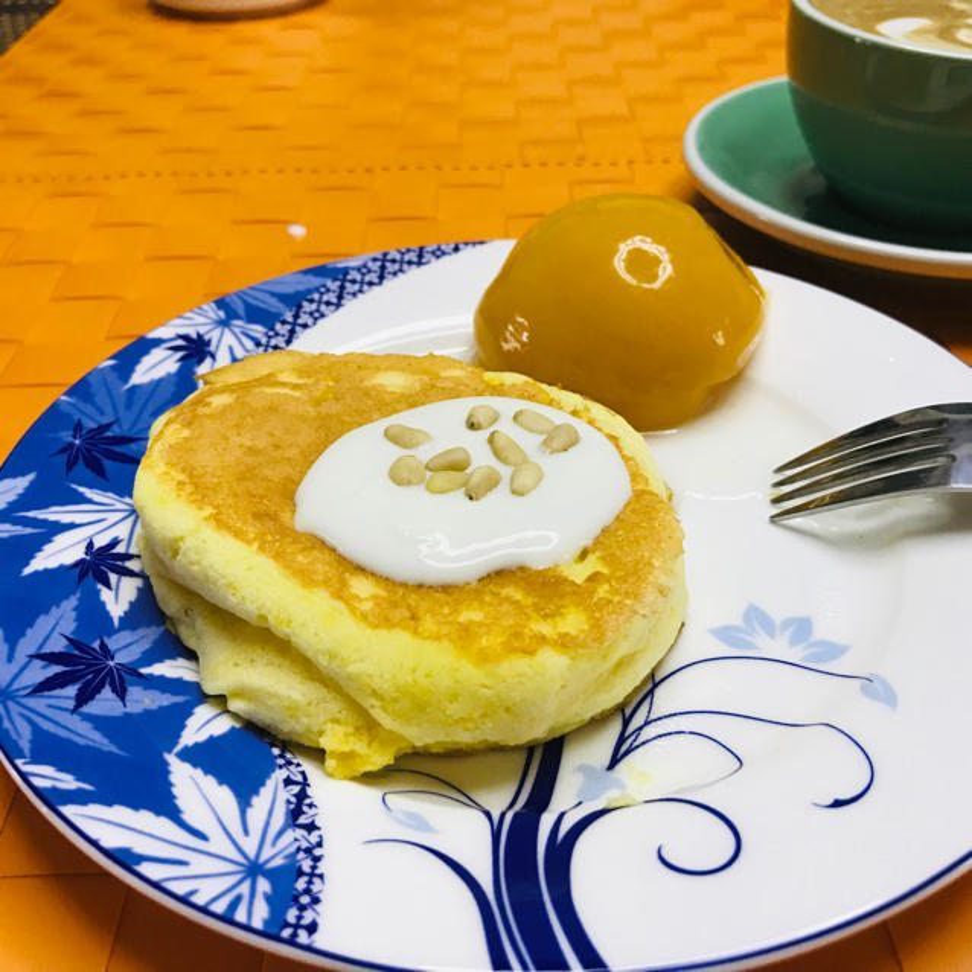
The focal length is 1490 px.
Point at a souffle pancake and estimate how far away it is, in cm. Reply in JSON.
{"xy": [381, 620], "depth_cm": 26.8}
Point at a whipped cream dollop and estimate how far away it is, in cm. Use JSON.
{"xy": [456, 518], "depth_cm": 28.0}
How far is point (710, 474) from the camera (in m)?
0.35
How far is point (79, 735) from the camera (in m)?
0.26
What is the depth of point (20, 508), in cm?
30.9
